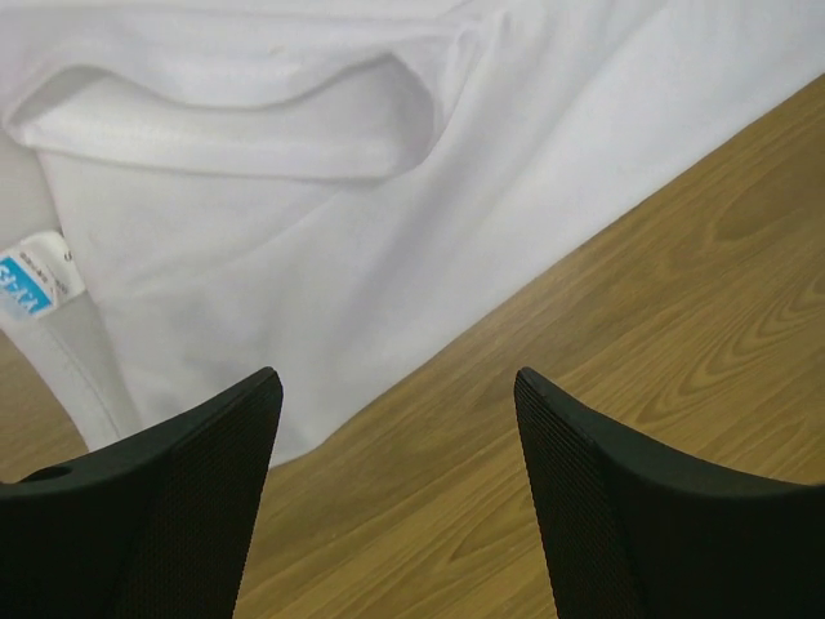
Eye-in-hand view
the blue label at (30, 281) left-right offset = Left 13.6 cm
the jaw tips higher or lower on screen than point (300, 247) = Lower
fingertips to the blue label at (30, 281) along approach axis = 4.7 cm
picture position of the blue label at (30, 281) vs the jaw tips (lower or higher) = Higher
